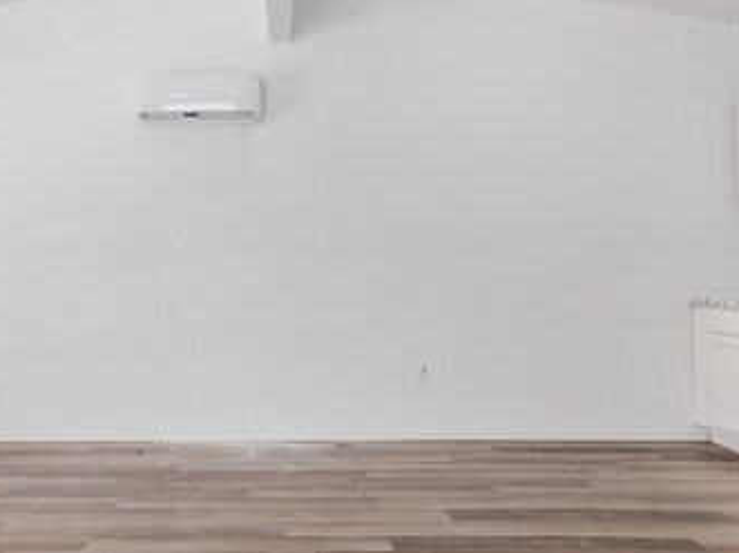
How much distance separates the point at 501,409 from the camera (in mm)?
4425

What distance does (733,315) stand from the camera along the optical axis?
13.7 feet

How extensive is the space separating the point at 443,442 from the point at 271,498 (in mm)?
1411

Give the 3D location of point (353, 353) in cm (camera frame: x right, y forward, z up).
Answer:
(-12, 433, -48)

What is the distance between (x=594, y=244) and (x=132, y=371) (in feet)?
9.87

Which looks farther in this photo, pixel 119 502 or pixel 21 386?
pixel 21 386

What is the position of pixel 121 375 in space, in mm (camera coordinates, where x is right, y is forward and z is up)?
(-1579, 4174, -631)

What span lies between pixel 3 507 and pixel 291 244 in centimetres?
217

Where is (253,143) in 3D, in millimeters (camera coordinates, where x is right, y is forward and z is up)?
(-745, 4234, 840)

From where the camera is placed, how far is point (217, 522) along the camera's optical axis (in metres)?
2.90

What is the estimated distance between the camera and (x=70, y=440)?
411 centimetres

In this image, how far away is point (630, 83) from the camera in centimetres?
451

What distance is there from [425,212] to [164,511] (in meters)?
2.36

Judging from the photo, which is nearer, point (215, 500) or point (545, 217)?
point (215, 500)

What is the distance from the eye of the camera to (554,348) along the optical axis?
446 centimetres

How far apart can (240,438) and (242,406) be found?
19cm

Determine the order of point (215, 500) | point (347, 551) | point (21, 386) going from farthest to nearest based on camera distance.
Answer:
1. point (21, 386)
2. point (215, 500)
3. point (347, 551)

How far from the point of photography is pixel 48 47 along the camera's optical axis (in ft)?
13.5

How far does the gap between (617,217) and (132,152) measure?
3070 millimetres

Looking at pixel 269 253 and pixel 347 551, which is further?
pixel 269 253

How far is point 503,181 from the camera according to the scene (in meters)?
4.44

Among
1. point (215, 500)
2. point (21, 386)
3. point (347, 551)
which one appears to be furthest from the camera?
point (21, 386)

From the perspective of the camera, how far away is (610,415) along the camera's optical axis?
4.50 metres
